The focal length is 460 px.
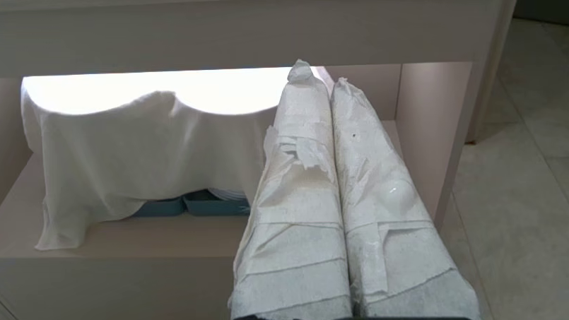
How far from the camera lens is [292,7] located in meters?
0.464

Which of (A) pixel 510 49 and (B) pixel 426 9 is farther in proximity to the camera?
(A) pixel 510 49

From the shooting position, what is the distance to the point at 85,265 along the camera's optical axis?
0.852m

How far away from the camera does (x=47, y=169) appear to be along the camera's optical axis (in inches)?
31.17

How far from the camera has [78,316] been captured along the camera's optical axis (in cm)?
99.5

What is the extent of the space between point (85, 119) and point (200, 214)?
0.884 ft

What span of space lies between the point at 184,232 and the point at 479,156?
101.5cm

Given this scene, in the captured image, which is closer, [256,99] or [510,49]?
[256,99]

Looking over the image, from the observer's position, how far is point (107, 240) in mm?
853

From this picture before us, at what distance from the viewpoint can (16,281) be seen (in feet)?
2.950

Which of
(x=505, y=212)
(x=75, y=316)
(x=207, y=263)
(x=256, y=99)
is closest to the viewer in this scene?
(x=256, y=99)

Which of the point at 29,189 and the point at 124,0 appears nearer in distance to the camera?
the point at 124,0

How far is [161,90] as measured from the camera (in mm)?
727

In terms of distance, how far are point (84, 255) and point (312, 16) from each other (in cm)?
62.2

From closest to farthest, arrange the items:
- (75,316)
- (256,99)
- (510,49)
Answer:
(256,99) → (75,316) → (510,49)

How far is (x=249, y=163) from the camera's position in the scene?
0.732 m

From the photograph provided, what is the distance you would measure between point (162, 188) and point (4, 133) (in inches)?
15.52

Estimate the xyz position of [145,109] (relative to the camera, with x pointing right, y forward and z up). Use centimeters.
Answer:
(-22.3, 73.4, 8.1)

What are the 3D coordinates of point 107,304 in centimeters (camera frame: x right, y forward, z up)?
(-35.8, 95.0, -28.9)

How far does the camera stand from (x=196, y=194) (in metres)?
0.863

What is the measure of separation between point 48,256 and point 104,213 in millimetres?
120

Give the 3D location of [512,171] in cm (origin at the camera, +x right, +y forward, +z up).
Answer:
(70.0, 141.0, -3.4)

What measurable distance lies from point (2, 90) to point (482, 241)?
3.992 ft
